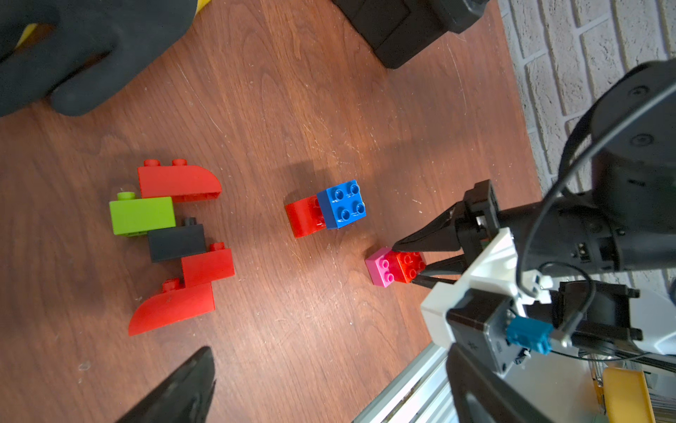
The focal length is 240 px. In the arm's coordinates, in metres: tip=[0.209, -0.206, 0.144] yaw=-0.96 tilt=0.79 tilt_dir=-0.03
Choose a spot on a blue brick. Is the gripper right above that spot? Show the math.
Blue brick: at (341, 203)
Where the gripper would land: (254, 298)
Offset right in the picture ≈ 0.054 m
Offset up in the picture ≈ 0.075 m
Picture right, in the arm's axes = (cos(yaw), sin(yaw)) = (cos(-0.96), sin(-0.96)) = (0.574, -0.819)
Picture up, in the arm's axes = (-sin(yaw), cos(yaw)) = (0.819, 0.574)
Move = offset right * picture right + offset up * picture up = 0.054 * (0.574, -0.819) + 0.075 * (0.819, 0.574) = (0.092, -0.001) m
Target = tip + move = (0.209, -0.206) + (0.092, -0.001) = (0.301, -0.207) m
Length of the move = sqrt(0.092^2 + (-0.001)^2) = 0.092 m
Lined up (within 0.02 m)? 0.092 >= 0.02, so no
